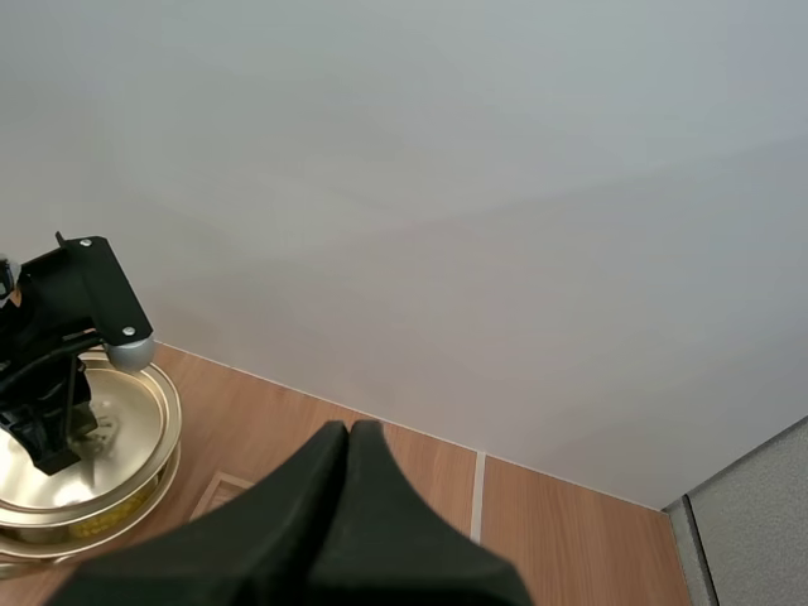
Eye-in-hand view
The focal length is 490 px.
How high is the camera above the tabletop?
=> 20.7 inches
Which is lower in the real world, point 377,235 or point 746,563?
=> point 746,563
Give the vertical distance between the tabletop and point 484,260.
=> 11.4 inches
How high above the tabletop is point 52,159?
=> 9.2 inches
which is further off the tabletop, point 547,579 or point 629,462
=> point 629,462
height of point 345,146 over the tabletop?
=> 13.8 inches
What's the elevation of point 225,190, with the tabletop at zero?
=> 10.5 inches
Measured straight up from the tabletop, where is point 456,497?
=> 0.0 inches
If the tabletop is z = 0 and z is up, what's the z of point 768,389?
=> 10.0 inches
